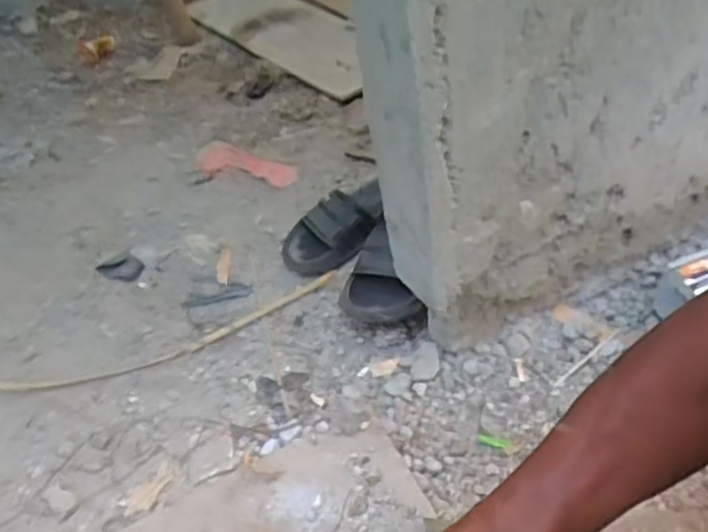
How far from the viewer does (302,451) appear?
2.543 ft

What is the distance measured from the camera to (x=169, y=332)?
3.165 feet

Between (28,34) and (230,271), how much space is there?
1362 millimetres

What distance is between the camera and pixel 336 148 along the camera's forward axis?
1243 millimetres

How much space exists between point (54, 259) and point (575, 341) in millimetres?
847

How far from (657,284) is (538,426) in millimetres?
257

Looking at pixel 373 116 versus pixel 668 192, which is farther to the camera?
pixel 668 192

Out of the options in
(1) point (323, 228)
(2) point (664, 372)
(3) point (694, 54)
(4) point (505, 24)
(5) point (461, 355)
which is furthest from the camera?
(1) point (323, 228)

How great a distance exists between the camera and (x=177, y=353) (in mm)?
922

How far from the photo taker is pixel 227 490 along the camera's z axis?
75.9 centimetres

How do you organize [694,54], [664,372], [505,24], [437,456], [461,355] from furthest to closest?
[461,355]
[437,456]
[694,54]
[505,24]
[664,372]

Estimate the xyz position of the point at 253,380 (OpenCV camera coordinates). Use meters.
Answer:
(-0.137, 0.156, 0.882)

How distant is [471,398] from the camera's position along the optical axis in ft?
2.606

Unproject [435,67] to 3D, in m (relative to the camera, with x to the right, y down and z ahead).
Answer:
(0.067, -0.163, 0.532)

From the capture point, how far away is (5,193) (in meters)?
1.260

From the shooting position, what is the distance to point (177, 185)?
1219 millimetres

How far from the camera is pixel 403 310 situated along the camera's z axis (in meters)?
0.851

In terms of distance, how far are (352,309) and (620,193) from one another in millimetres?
356

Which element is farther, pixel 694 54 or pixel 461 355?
pixel 461 355

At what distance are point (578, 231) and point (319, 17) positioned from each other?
1158 millimetres

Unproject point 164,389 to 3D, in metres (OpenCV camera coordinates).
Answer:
(-0.260, 0.170, 0.891)

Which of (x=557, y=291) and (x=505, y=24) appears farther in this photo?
(x=557, y=291)

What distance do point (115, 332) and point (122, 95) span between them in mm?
769
